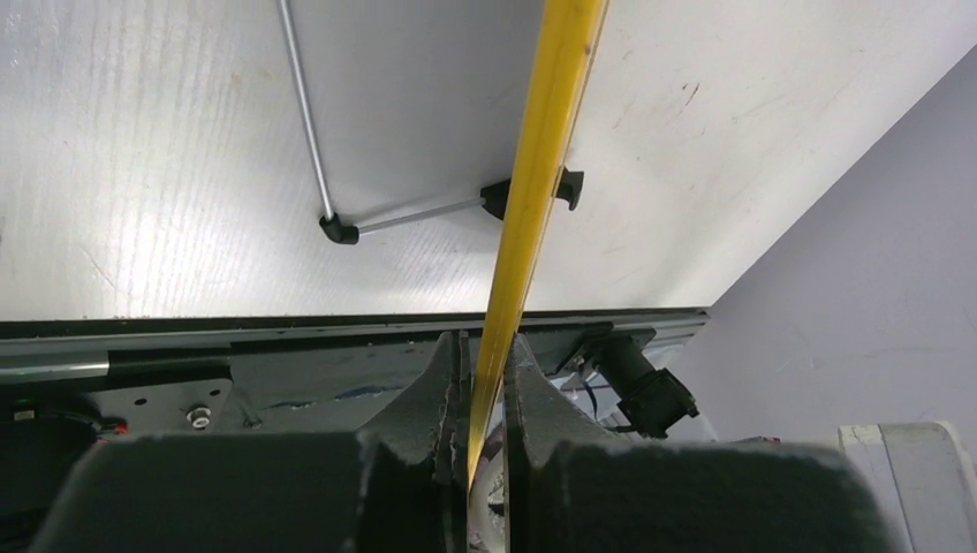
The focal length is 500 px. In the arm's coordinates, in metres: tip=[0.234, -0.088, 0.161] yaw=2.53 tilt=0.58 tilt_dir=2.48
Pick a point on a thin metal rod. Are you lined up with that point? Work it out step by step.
Thin metal rod: pixel (307, 115)
Going straight down, the gripper lands at: (320, 112)
Error right in the picture ≈ -0.006 m
Error up in the picture ≈ 0.001 m
Picture right, in the arm's axes = (cos(yaw), sin(yaw)) = (cos(2.53), sin(2.53)) = (-0.819, 0.574)
Picture up, in the arm's axes = (-sin(yaw), cos(yaw)) = (-0.574, -0.819)
Move = error right × picture right + error up × picture up = -0.006 × (-0.819, 0.574) + 0.001 × (-0.574, -0.819) = (0.004, -0.004) m
Goal = tip + move = (0.234, -0.088) + (0.004, -0.004) = (0.238, -0.092) m
Distance to move = √(0.004² + (-0.004)²) = 0.006 m
Lined up (within 0.02 m)? 0.006 < 0.02, so yes
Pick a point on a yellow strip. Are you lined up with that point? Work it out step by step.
Yellow strip: pixel (561, 103)
Going straight down, the gripper lands at: (320, 112)
Error right in the picture ≈ 0.001 m
Error up in the picture ≈ 0.090 m
Picture right, in the arm's axes = (cos(yaw), sin(yaw)) = (cos(2.53), sin(2.53)) = (-0.819, 0.574)
Picture up, in the arm's axes = (-sin(yaw), cos(yaw)) = (-0.574, -0.819)
Move = error right × picture right + error up × picture up = 0.001 × (-0.819, 0.574) + 0.090 × (-0.574, -0.819) = (-0.052, -0.073) m
Goal = tip + move = (0.234, -0.088) + (-0.052, -0.073) = (0.182, -0.161) m
Distance to move = √((-0.052)² + (-0.073)²) = 0.090 m
Lined up (within 0.02 m)? 0.090 ≥ 0.02, so no
